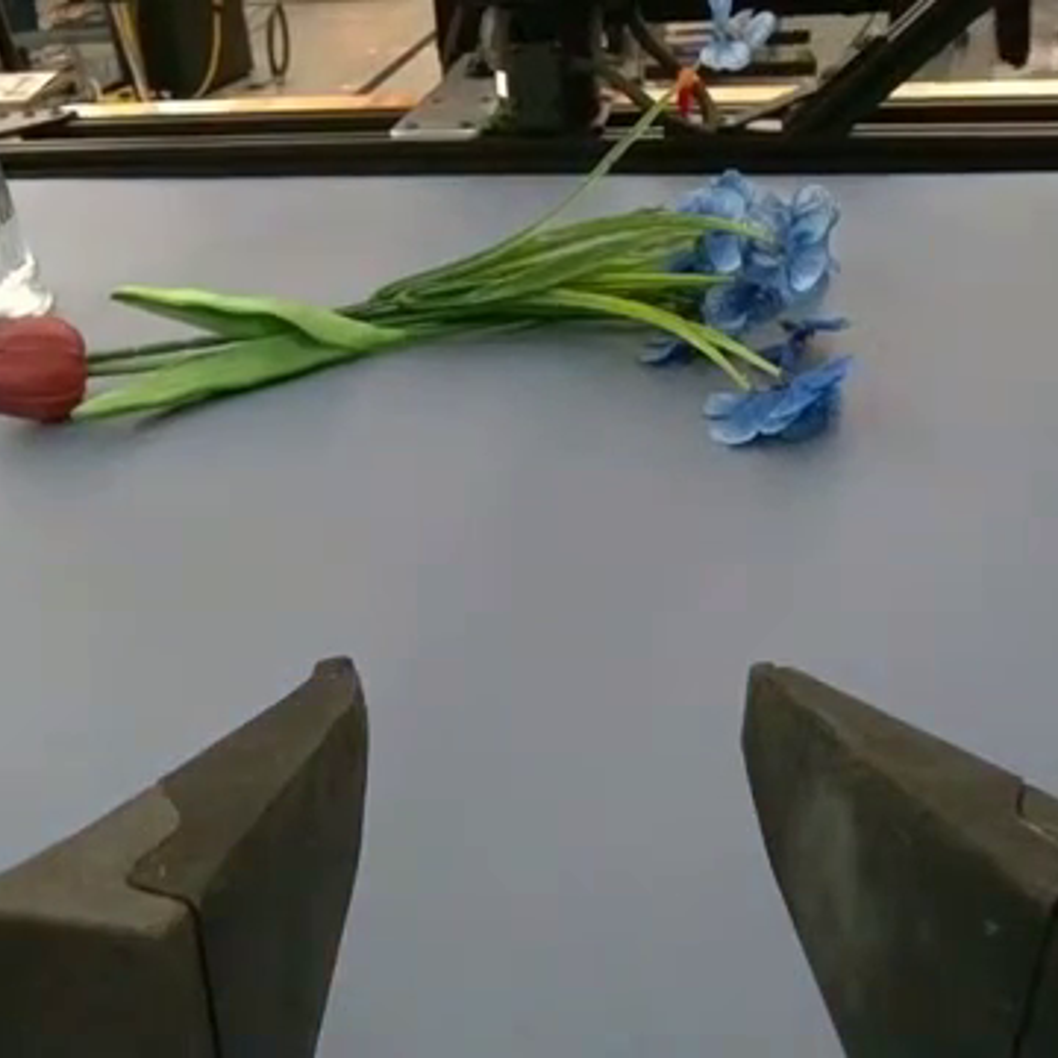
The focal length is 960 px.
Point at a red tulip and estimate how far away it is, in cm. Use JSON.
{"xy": [16, 354], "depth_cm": 32.0}
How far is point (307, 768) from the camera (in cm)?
7.9
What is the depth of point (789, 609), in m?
0.237
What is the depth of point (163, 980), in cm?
5.3
